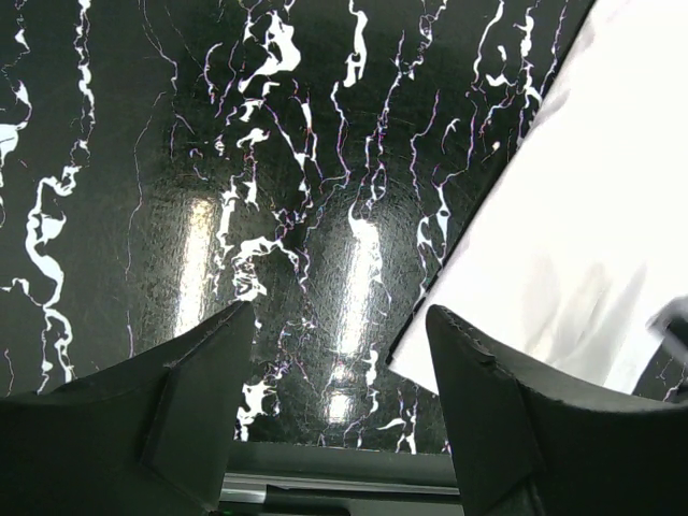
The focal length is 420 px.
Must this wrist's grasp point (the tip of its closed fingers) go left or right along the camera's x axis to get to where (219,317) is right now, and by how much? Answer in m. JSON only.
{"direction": "left", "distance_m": 0.036}

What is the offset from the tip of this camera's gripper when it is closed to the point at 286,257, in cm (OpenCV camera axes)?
(-4.1, -2.3, 15.8)

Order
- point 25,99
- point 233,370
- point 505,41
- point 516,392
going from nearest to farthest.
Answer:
point 516,392, point 233,370, point 25,99, point 505,41

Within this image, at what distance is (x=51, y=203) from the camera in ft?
0.912

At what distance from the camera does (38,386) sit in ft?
0.963

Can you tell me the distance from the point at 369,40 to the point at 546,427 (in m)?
0.294

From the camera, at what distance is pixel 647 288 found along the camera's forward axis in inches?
13.69

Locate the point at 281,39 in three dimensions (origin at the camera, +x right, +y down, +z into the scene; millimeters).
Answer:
(-44, -153, 286)

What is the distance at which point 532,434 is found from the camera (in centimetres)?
7.0

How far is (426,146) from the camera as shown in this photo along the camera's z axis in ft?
1.023

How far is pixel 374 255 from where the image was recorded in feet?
1.041

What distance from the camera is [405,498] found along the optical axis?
1.155 ft

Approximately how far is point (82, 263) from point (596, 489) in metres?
0.317

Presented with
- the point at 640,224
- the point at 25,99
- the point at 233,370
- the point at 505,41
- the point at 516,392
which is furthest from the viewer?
the point at 640,224

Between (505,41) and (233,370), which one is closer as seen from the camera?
(233,370)

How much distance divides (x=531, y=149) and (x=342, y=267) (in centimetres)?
16.9

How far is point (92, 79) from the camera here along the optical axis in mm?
271

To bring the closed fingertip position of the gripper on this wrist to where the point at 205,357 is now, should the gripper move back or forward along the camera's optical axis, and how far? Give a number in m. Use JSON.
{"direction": "back", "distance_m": 0.050}

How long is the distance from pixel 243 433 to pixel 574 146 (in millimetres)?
341

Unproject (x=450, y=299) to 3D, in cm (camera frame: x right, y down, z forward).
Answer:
(8.1, 2.9, 32.3)

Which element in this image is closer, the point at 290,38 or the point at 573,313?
the point at 290,38

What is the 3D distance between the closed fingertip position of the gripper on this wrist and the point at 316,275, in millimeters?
165

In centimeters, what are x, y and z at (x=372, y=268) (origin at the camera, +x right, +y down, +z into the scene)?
(2.0, 0.5, 31.8)

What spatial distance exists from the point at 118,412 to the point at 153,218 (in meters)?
0.254

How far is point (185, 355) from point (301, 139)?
230mm

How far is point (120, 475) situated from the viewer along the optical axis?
0.064m
